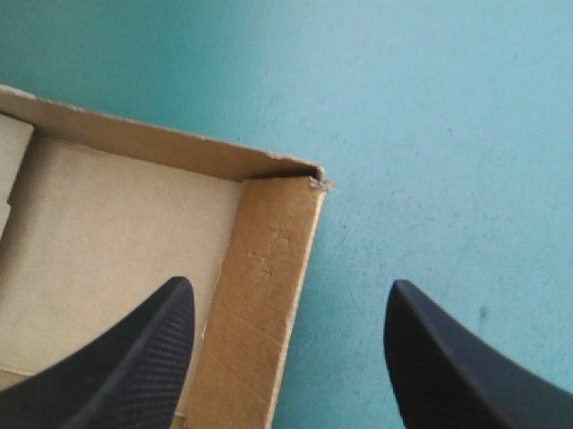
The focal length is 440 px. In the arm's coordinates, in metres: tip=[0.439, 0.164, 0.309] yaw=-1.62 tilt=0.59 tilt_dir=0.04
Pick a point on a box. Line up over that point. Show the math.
Box: pixel (124, 205)
Going straight down, the gripper lands at: (297, 302)
Gap right in the picture ≈ -0.133 m
Gap up in the picture ≈ 0.068 m
Picture right, in the arm's axes = (cos(yaw), sin(yaw)) = (cos(-1.62), sin(-1.62)) = (-0.049, -0.999)
Picture up, in the arm's axes = (-sin(yaw), cos(yaw)) = (0.999, -0.049)
Move = gap right × picture right + gap up × picture up = -0.133 × (-0.049, -0.999) + 0.068 × (0.999, -0.049) = (0.074, 0.130) m
New position = tip + move = (0.439, 0.164) + (0.074, 0.130) = (0.513, 0.294) m
Length of the move = √(0.074² + 0.130²) = 0.150 m
Lined up before moving (within 0.02 m)? 0.150 ≥ 0.02, so no
